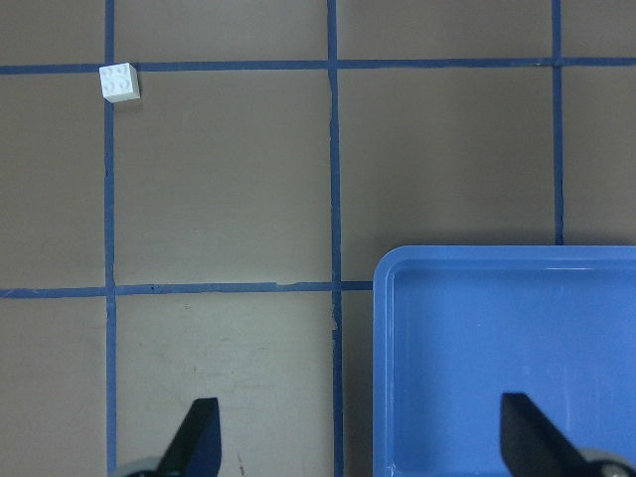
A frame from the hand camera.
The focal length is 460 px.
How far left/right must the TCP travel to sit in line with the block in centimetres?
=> 21.9 cm to the left
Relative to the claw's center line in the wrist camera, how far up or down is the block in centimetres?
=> 17.8 cm up
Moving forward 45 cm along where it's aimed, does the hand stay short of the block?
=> No
